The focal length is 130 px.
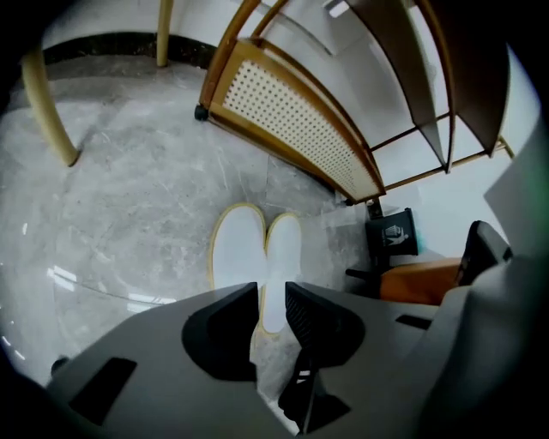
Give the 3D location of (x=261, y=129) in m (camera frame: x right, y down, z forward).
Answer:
(-0.025, -0.202, 0.254)

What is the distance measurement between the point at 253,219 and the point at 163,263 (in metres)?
0.182

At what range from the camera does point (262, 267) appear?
0.255 meters

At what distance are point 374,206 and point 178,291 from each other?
109.0cm

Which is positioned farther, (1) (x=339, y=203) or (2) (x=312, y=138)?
(1) (x=339, y=203)

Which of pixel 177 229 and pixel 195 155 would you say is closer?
pixel 177 229

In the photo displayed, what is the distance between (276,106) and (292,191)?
0.215 m

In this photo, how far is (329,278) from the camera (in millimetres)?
387

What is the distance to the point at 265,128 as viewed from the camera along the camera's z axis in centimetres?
25.2

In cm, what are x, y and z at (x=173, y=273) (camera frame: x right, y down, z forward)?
(-15.3, 8.4, 16.3)

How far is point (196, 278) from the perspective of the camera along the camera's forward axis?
0.594ft

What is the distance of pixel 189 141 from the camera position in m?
0.216

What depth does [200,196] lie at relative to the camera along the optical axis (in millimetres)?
214

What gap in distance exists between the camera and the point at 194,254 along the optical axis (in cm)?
18.9

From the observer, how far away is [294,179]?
0.379 metres

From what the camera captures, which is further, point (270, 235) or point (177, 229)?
point (270, 235)

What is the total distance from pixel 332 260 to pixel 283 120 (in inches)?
17.14
